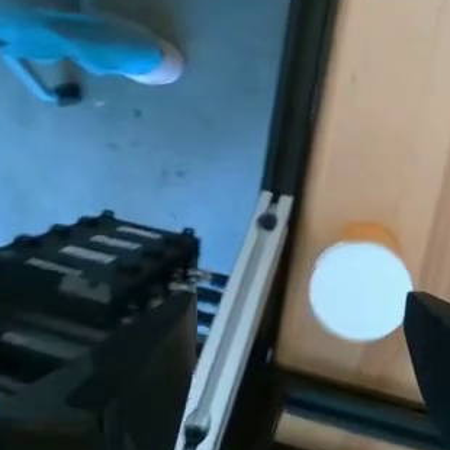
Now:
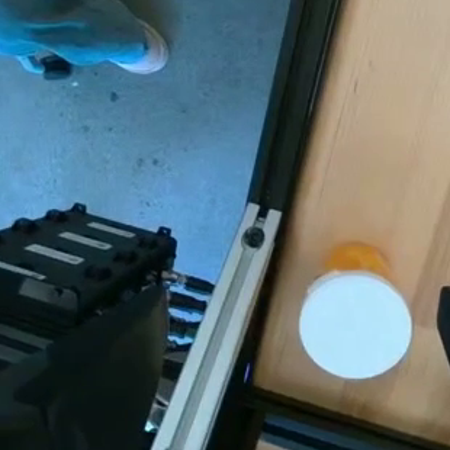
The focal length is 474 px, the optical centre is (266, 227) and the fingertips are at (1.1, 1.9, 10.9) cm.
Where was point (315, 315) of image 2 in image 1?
[326, 280]
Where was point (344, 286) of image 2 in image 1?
[353, 253]
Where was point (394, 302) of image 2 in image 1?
[399, 269]
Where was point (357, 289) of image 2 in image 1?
[365, 256]
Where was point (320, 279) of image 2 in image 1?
[329, 248]
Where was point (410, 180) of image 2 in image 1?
[409, 160]
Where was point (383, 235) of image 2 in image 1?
[388, 212]
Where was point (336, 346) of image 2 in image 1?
[344, 310]
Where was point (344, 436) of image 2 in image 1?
[363, 406]
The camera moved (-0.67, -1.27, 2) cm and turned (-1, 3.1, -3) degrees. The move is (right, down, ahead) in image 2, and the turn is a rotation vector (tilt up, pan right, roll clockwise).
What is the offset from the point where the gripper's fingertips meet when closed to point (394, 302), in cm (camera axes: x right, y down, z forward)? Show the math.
In image 1: (399, 269)
Lens distortion: small
With the camera's turn undone = (399, 269) rotated by (1, -3.1, 3) degrees = (369, 266)
Shift in y = 266 - 302 = -36 px
Pixels from centre = 266 - 227 = 39 px
Depth = (focal length · move down - pixels from centre · move ahead) / shift = (474 · (-1.27) - 39 · 2) / (-36) = (-601.98 - 78) / (-36) = -679.98 / (-36) = 18.9 cm
Right of the camera = (x - centre x) · depth / focal length = (394 - 266) · 18.9 / 474 = 5.1 cm
Down from the camera = (y - centre y) · depth / focal length = (302 - 227) · 18.9 / 474 = 3.0 cm
From the fingertips = (right, down, depth) - fingertips = (5.1, 3.0, 18.9) - (1.1, 1.9, 10.9) = (4.0, 1.1, 8.0) cm
Between the fingers? no
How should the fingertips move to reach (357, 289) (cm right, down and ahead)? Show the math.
In image 1: (365, 256)
Lens distortion: small
With the camera's turn undone = (365, 256) rotated by (1, -3.1, 3) degrees = (337, 252)
Shift in y = 252 - 289 = -37 px
Pixels from centre = 252 - 227 = 25 px
Depth = (focal length · move down - pixels from centre · move ahead) / shift = (474 · (-1.27) - 25 · 2) / (-37) = (-601.98 - 50) / (-37) = -651.98 / (-37) = 17.6 cm
Right of the camera = (x - centre x) · depth / focal length = (357 - 266) · 17.6 / 474 = 3.4 cm
Down from the camera = (y - centre y) · depth / focal length = (289 - 227) · 17.6 / 474 = 2.3 cm
From the fingertips = (right, down, depth) - fingertips = (3.4, 2.3, 17.6) - (1.1, 1.9, 10.9) = (2.3, 0.4, 6.7) cm
Between the fingers? no
